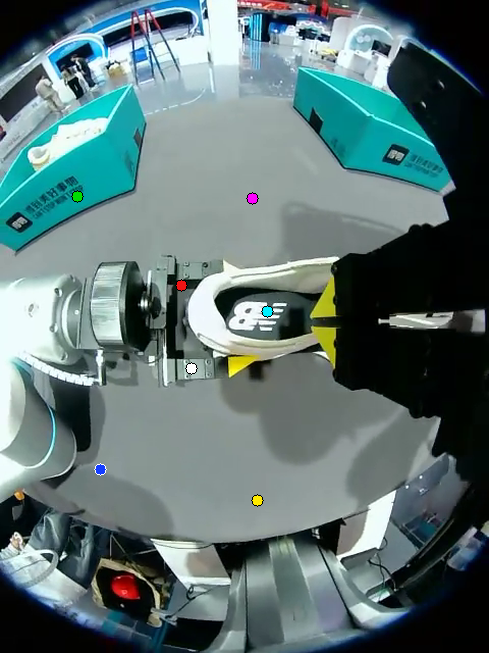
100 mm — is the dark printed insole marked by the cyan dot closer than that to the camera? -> Nope
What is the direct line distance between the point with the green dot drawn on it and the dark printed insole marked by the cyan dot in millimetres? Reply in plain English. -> I get 381 mm.
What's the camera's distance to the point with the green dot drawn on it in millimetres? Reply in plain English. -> Depth: 261 mm.
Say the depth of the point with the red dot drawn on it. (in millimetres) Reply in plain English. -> The camera is 275 mm from the point with the red dot drawn on it.
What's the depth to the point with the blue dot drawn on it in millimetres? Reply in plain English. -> It's roughly 236 mm from the lens.
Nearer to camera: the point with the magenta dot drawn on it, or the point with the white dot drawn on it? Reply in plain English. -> It looks like the point with the white dot drawn on it is nearer.
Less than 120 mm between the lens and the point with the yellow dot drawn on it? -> Nope
